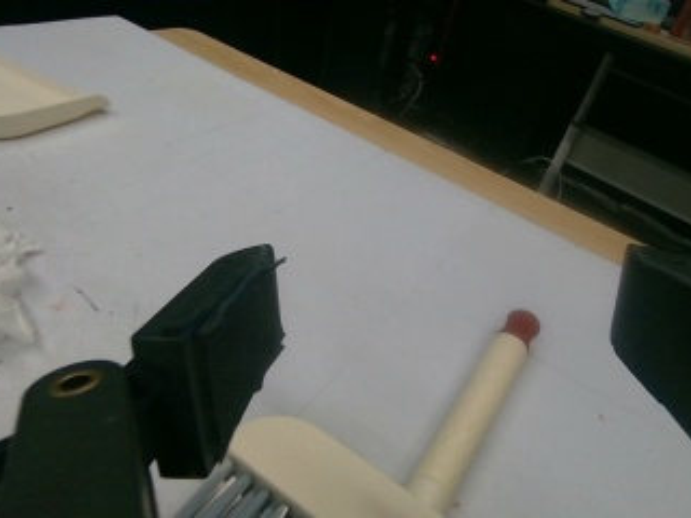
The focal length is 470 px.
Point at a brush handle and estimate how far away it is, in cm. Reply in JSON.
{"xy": [435, 482], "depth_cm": 20.2}
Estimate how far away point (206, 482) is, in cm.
18.3
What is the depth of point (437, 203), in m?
0.40
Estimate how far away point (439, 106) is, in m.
1.94
